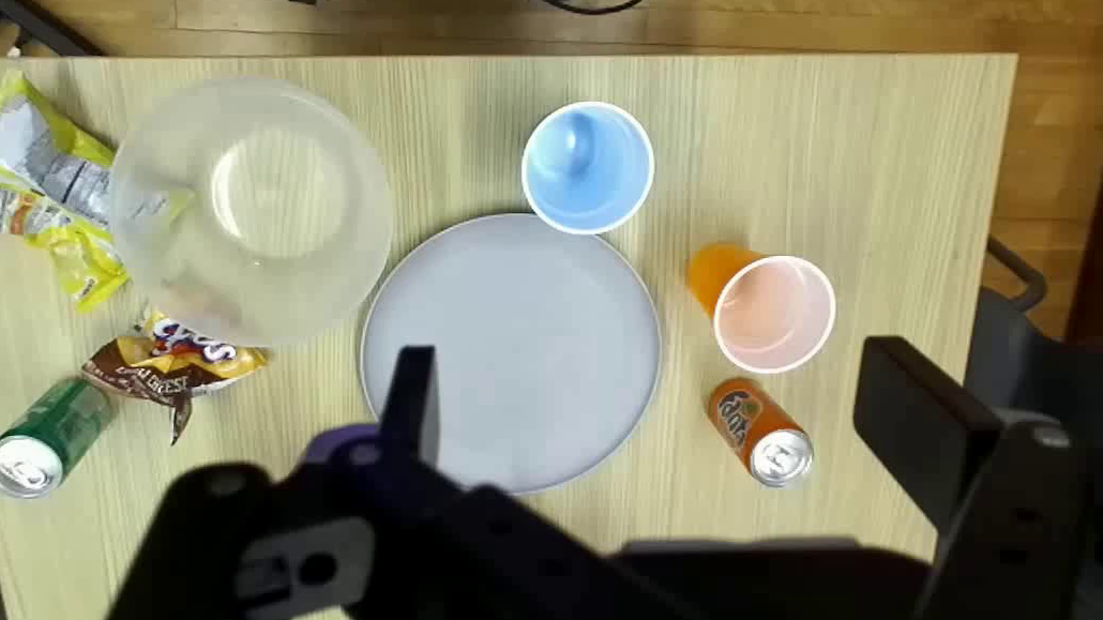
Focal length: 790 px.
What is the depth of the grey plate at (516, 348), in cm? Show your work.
True size ≈ 26.4 cm
Edge pixels: (407, 255), (624, 441)
Size in pixels = √((624 − 407)² + (441 − 255)²) = 286 px
Depth = focal length × true size / size in pixels = 790 × 26.4 / 286 = 72.9 cm
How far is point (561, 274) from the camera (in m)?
0.680
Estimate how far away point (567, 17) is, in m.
1.350
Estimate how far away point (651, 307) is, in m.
0.695
